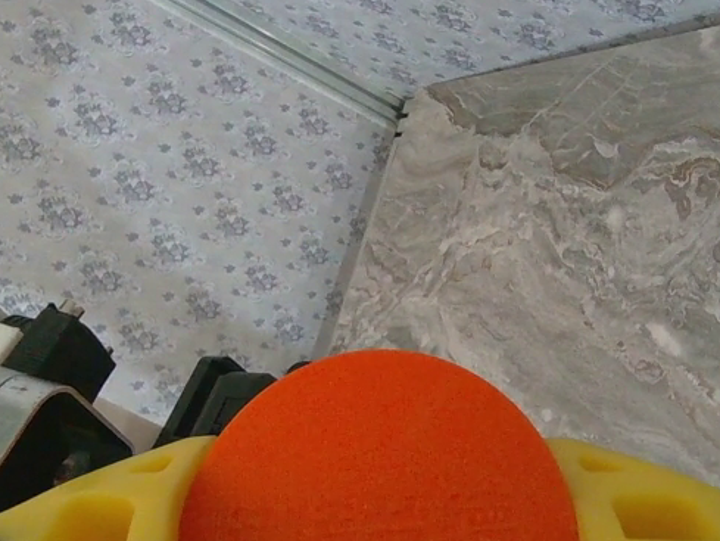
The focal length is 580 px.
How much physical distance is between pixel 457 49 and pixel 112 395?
58.3 centimetres

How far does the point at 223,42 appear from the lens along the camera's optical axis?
73.4 cm

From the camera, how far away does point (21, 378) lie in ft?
0.352

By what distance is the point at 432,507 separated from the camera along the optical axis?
6.8 cm

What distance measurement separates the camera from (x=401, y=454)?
0.071 m

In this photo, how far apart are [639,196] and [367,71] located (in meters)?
0.447

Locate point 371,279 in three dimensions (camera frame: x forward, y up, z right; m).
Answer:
(0.745, -0.011, 0.015)

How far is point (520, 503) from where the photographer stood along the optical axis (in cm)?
6.7

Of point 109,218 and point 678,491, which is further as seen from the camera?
point 109,218

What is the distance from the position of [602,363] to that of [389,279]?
312 mm

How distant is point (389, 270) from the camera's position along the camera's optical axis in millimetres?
716

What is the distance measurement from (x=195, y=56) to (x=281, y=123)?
140 mm

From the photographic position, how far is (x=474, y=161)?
0.642 m

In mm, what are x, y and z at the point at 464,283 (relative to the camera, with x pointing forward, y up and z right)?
(599, -14, 109)

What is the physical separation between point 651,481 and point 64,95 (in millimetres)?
726

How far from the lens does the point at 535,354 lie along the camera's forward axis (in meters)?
0.500

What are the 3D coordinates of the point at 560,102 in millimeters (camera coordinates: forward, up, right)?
(561, 167, 199)

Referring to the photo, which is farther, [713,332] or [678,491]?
[713,332]

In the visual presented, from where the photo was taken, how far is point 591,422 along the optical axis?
1.439 feet

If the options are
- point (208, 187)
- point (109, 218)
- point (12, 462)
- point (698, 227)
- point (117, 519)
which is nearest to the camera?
point (117, 519)

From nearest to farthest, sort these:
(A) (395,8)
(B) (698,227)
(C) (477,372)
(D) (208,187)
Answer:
(B) (698,227) < (C) (477,372) < (A) (395,8) < (D) (208,187)

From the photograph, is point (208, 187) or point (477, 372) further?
point (208, 187)

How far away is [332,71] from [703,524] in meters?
0.797
